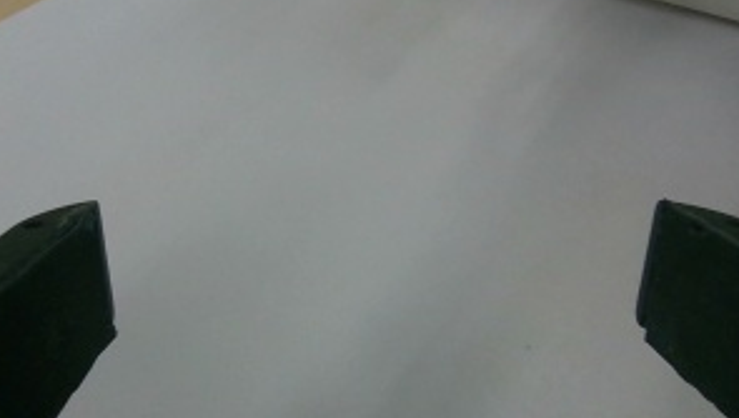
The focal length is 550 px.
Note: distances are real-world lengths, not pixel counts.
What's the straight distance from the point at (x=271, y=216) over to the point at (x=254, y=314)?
1.8 inches

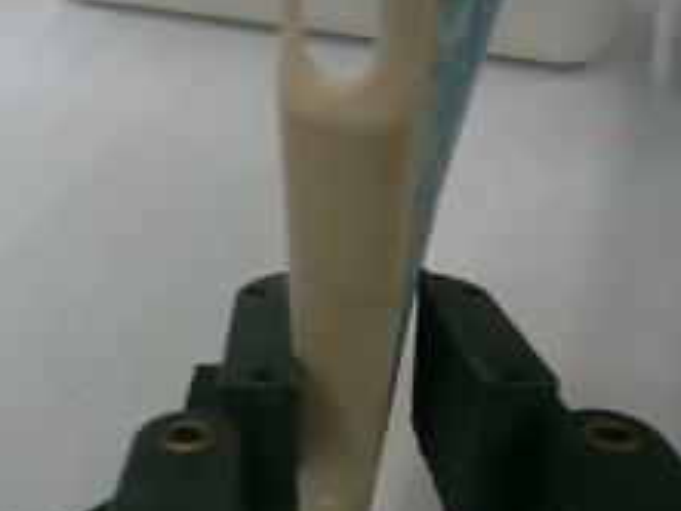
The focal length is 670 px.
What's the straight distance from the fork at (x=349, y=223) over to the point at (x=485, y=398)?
1.0 inches

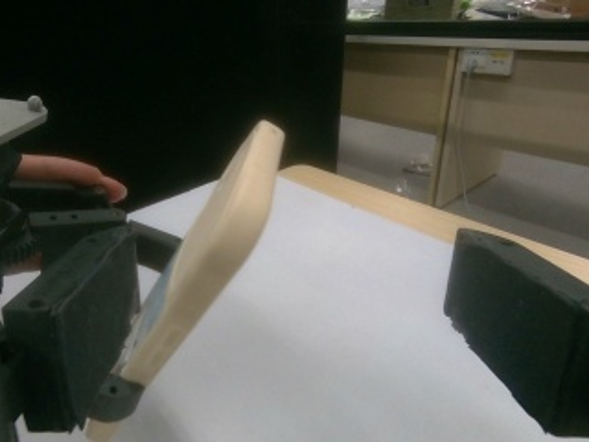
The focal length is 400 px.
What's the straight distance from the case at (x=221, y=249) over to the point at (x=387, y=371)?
8.6 inches

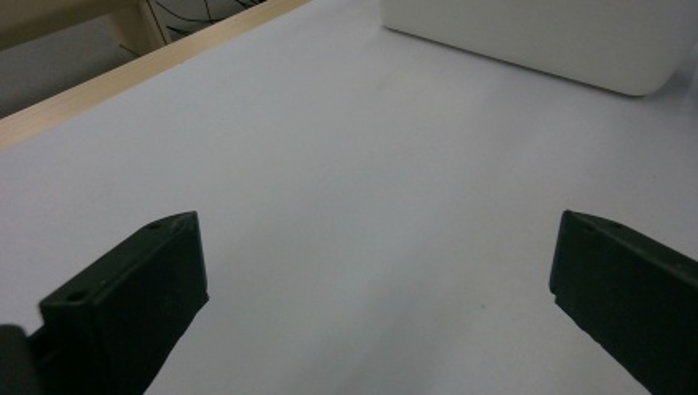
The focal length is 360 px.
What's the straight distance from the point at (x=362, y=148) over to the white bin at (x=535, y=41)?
7.2 inches

